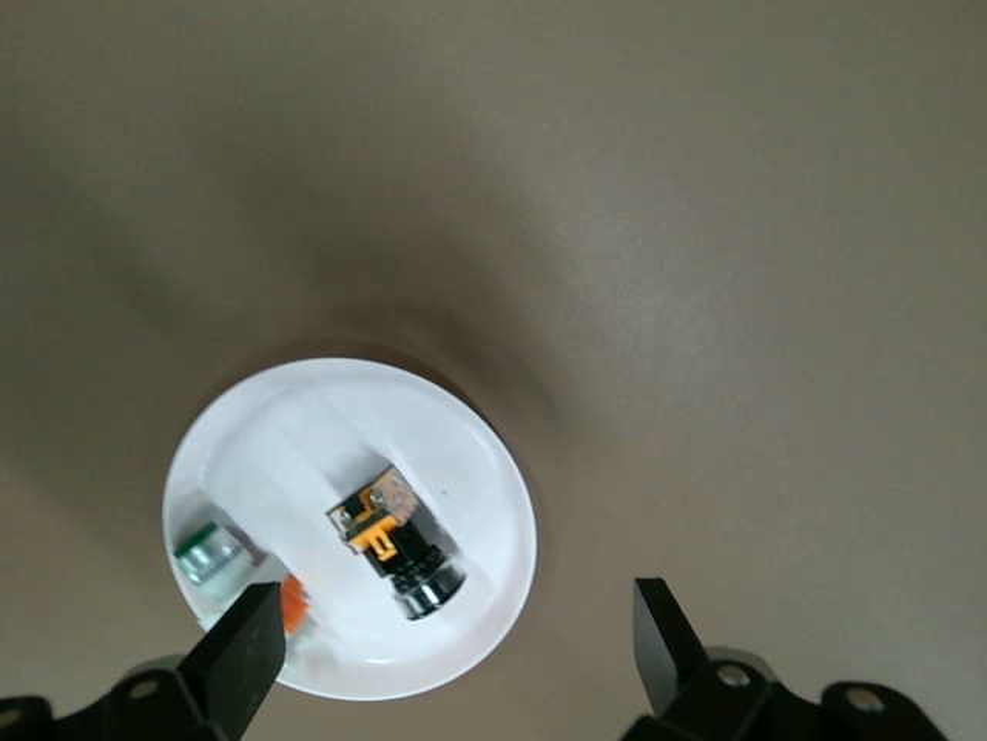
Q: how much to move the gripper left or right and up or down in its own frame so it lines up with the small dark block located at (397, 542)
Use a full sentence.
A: The in-plane displacement from the gripper axis to the small dark block located at (397, 542) amounts to 34 millimeters left and 30 millimeters down.
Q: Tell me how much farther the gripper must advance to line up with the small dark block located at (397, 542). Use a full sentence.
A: The forward offset of the small dark block located at (397, 542) from the gripper's fingertips along the tool axis is 105 millimeters.
